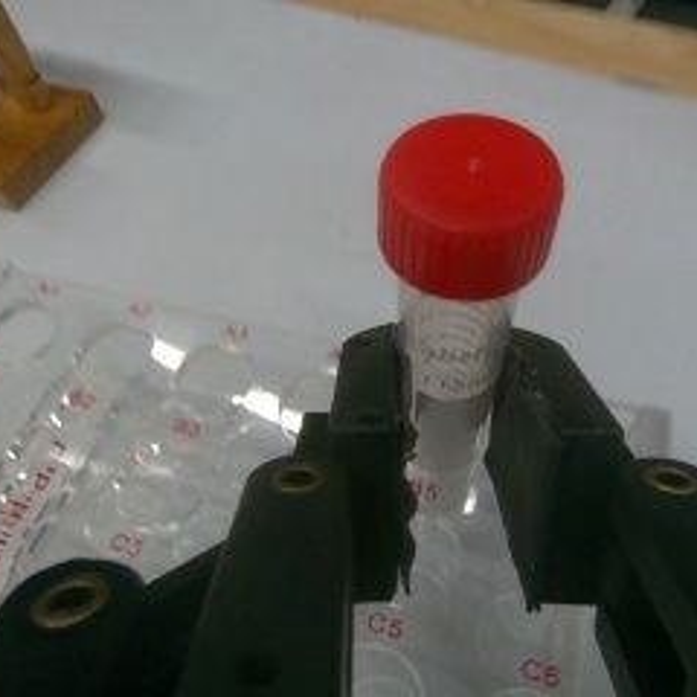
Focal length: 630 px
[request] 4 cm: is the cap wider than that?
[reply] Nope
